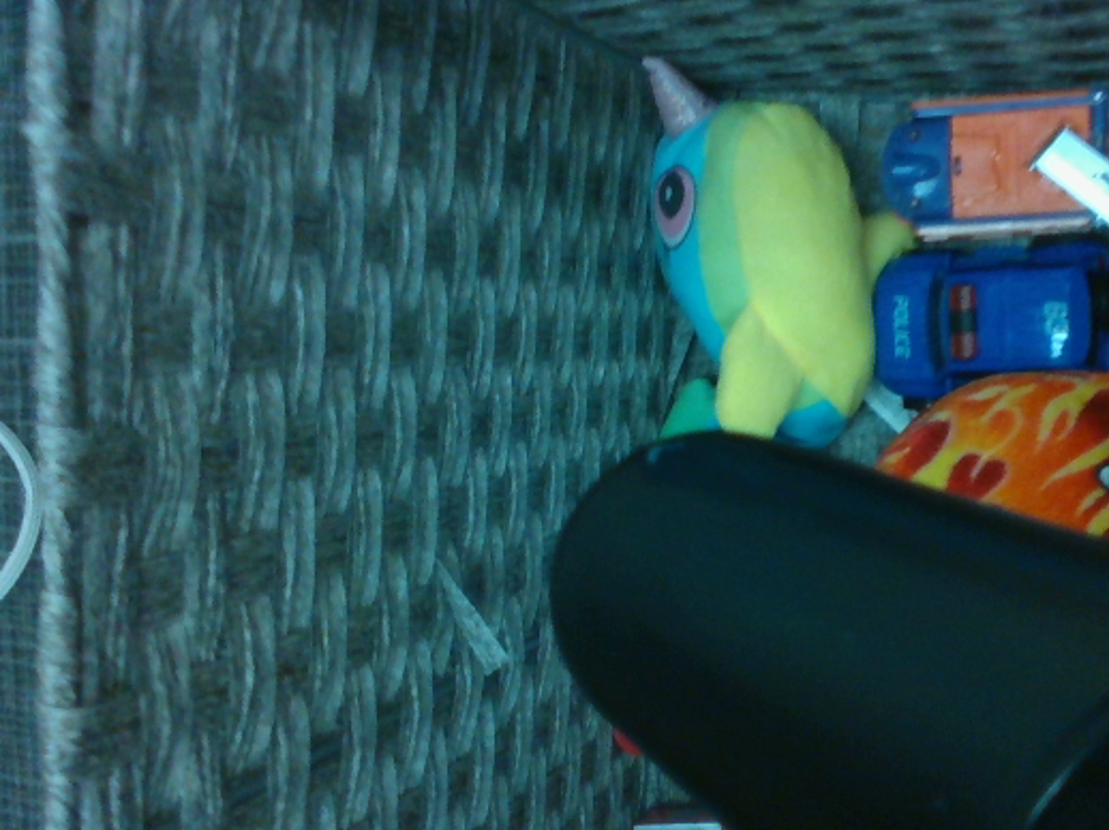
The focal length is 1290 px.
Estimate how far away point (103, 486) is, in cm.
28.9
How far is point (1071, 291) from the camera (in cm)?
49.3
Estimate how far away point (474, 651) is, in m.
0.44
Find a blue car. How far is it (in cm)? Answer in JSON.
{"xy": [994, 324], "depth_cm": 50.8}
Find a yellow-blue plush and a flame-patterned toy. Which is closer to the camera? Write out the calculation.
Yellow-blue plush: at (773, 272), depth ~ 51.8 cm
Flame-patterned toy: at (1092, 452), depth ~ 46.3 cm
Depths: 46.3 < 51.8
Closer to the camera: flame-patterned toy
